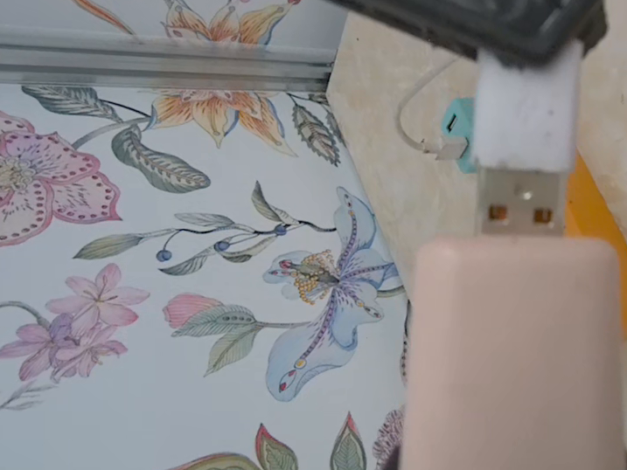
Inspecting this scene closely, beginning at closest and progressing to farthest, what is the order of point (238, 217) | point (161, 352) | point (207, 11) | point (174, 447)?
point (174, 447), point (161, 352), point (238, 217), point (207, 11)

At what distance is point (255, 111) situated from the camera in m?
0.762

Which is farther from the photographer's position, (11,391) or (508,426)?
(11,391)

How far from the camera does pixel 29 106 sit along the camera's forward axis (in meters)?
0.704

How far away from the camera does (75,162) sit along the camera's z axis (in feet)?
2.189

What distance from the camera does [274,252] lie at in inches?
25.11

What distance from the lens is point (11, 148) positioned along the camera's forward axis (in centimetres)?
66.5

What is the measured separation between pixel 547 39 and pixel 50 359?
0.532 meters

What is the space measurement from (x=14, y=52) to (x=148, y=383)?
0.373 metres

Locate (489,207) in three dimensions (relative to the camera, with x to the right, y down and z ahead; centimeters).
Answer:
(2.0, -0.3, 6.8)

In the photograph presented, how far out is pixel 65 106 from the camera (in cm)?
71.2

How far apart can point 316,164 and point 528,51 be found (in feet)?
2.180

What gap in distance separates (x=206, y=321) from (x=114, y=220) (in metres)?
0.130

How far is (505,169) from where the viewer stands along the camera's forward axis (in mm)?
67

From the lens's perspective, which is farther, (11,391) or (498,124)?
(11,391)

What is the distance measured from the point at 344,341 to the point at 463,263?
527mm

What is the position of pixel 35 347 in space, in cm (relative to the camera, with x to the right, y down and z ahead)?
(-19.1, 7.2, 54.7)

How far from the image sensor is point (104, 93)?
73.6 cm

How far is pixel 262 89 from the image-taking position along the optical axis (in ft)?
2.587

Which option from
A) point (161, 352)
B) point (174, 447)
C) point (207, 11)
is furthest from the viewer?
point (207, 11)

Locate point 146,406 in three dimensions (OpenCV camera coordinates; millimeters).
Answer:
(-112, 115, 528)

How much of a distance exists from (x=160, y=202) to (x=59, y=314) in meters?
0.131

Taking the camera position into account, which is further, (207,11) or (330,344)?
(207,11)
